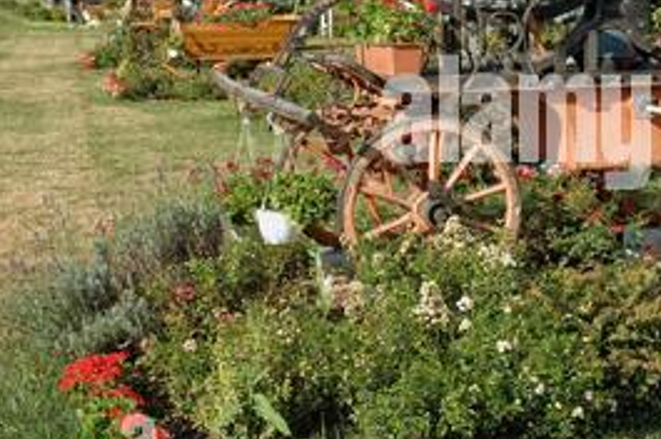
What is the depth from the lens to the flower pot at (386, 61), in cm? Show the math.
Edge pixels: (356, 59), (425, 59)
Real span parallel to the image plane: about 32.4 cm
Span in the image = 425 - 356 = 69 px
Focal length: about 1270 px
Depth = focal length * real span / span in the image = 1270 * 32.4 / 69 = 596.3 cm
